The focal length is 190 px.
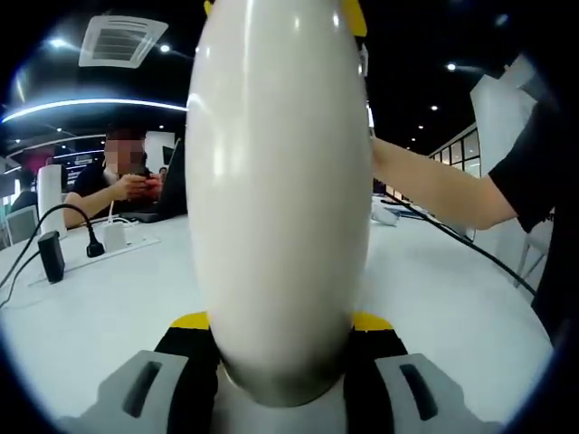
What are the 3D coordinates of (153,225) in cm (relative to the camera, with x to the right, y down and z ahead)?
(-35.7, 0.6, 40.6)

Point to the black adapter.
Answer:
(50, 256)

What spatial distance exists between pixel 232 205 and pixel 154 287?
0.172 m

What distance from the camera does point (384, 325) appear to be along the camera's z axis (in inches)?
3.08

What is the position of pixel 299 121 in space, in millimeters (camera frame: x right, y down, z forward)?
(2, -24, 40)

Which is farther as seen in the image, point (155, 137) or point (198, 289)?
point (155, 137)

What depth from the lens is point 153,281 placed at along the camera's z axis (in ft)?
0.517

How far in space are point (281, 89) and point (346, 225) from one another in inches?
1.55

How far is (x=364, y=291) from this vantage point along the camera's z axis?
0.157 meters

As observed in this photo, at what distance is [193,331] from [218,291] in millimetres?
43

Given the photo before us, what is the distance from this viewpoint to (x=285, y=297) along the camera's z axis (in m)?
0.050

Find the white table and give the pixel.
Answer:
(109, 307)

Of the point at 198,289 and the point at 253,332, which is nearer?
the point at 253,332

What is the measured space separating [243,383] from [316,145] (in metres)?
0.102

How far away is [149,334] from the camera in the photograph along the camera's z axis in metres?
0.089

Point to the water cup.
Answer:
(280, 200)

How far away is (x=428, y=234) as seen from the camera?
0.347 meters

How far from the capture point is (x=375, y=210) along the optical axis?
44.9 centimetres

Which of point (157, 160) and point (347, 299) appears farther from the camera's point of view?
point (157, 160)

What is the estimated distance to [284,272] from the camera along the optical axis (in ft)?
0.158
